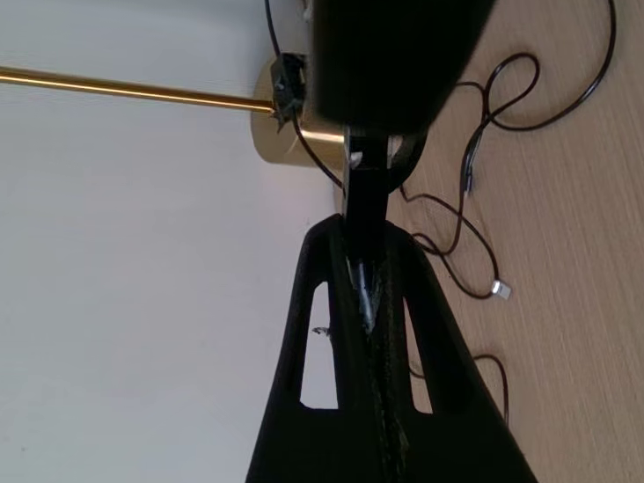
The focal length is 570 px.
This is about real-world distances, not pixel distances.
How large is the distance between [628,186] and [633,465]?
197mm

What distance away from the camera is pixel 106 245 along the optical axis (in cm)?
54.8

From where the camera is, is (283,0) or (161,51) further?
(283,0)

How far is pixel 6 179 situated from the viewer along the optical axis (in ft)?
1.701

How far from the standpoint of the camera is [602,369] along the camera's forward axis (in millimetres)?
423

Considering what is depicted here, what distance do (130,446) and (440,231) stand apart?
13.88 inches

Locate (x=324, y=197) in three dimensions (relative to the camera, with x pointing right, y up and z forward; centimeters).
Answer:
(0.0, 5.4, 70.5)

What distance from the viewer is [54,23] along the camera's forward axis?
23.23 inches

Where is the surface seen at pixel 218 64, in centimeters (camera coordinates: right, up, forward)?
(-12.4, 20.8, 68.1)

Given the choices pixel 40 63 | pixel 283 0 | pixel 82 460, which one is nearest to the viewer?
pixel 82 460

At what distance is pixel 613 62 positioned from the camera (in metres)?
0.428

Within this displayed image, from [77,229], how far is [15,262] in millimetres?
63

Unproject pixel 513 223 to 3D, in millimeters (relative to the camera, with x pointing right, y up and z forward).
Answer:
(162, 16, 498)

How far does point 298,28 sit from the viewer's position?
769mm

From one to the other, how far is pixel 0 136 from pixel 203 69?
23.7 cm

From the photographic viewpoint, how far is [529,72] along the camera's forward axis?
49.2cm

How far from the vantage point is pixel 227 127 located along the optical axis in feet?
2.173

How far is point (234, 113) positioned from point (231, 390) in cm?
31.5

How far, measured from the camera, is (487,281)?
0.520 meters

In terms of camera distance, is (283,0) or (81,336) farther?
(283,0)

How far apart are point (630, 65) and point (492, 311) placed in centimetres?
22.1

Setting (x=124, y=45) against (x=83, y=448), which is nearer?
(x=83, y=448)

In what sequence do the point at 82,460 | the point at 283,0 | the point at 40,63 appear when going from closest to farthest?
the point at 82,460 → the point at 40,63 → the point at 283,0
